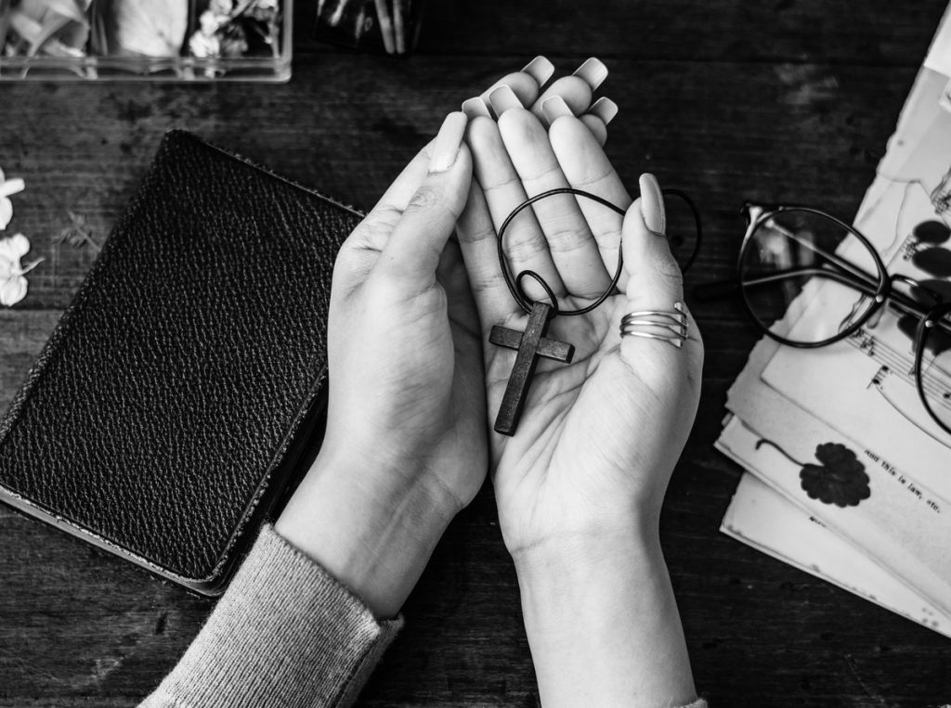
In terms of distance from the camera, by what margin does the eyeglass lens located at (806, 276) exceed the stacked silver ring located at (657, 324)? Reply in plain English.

From the camera, the eyeglass lens located at (806, 276) is more distant than the stacked silver ring located at (657, 324) by 74 millimetres.

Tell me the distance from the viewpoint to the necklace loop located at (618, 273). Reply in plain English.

The necklace loop located at (618, 273) has a depth from the camera of 409 millimetres.

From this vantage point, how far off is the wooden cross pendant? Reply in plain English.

The estimated depth of the wooden cross pendant from the camera is 402 millimetres.

